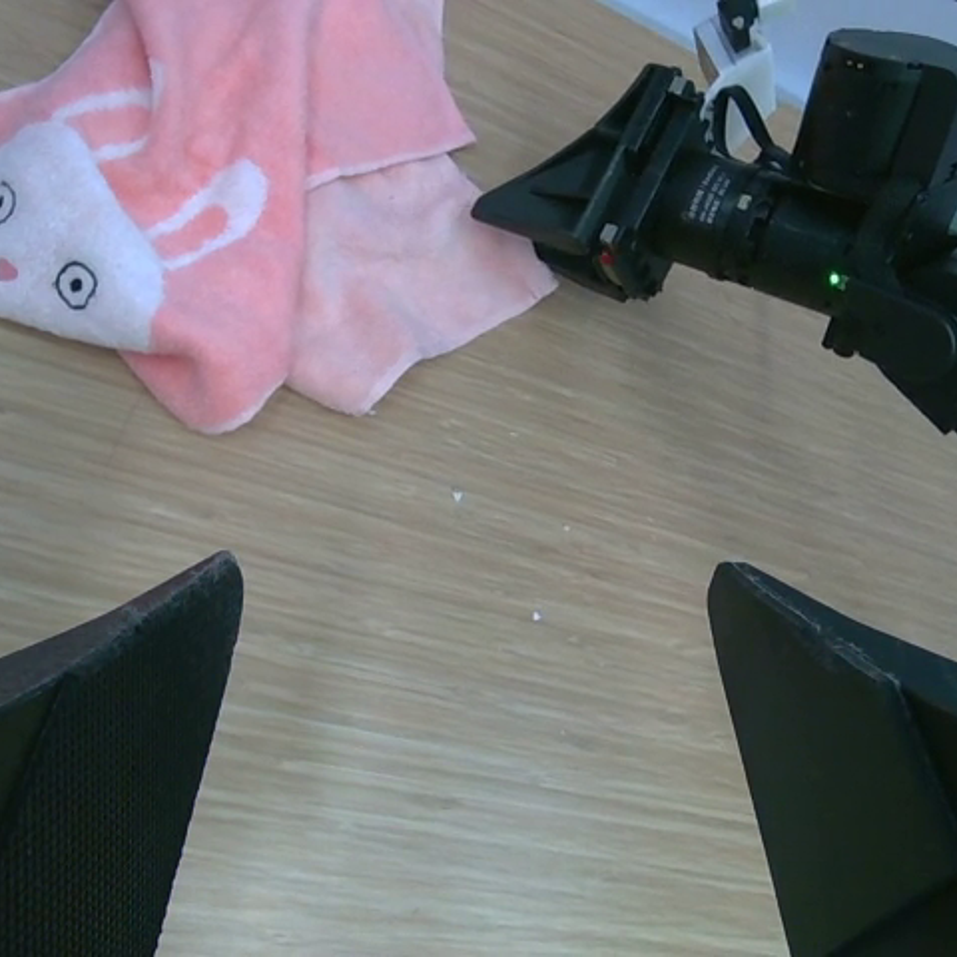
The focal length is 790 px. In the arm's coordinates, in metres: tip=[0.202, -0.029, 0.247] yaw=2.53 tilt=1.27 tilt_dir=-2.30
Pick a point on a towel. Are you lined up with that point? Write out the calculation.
Towel: pixel (226, 200)
Spot straight below the gripper: (292, 701)
Error right in the image ~ -0.060 m
Error up in the image ~ 0.230 m
Image right, in the arm's axes = (cos(yaw), sin(yaw)) = (cos(2.53), sin(2.53)) = (-0.819, 0.574)
Image up, in the arm's axes = (-sin(yaw), cos(yaw)) = (-0.574, -0.819)
Move = error right * image right + error up * image up = -0.060 * (-0.819, 0.574) + 0.230 * (-0.574, -0.819) = (-0.083, -0.223) m
Target = tip + move = (0.202, -0.029) + (-0.083, -0.223) = (0.119, -0.252) m
Distance to move = sqrt((-0.083)**2 + (-0.223)**2) = 0.238 m
Lined up (within 0.02 m)? 0.238 >= 0.02, so no
